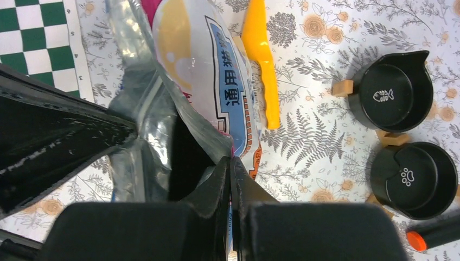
How far does the black bowl near (391, 81) sit from the scoop near (254, 39)?
a: 3 inches
b: 10 inches
c: 5 inches
d: 7 inches
b: 10 inches
Please work out how wide the black bowl near (391, 81) is.
a: 9 inches
b: 5 inches
b: 5 inches
Depth of the scoop near (254, 39) from the viewer?
a: 32 inches
b: 15 inches
b: 15 inches
